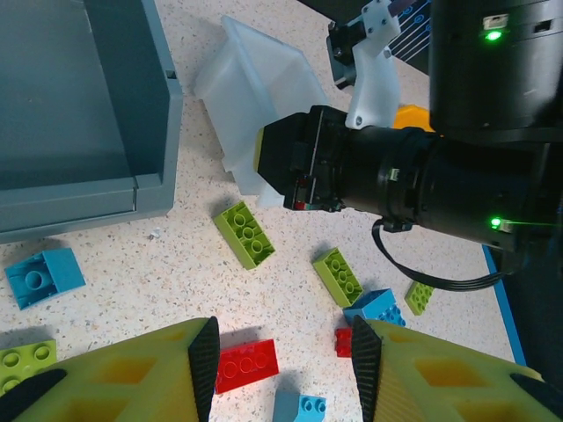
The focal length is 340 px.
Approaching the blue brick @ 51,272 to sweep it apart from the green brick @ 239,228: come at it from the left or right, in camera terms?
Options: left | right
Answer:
right
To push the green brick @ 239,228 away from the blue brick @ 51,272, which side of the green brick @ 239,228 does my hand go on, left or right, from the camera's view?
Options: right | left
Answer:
left
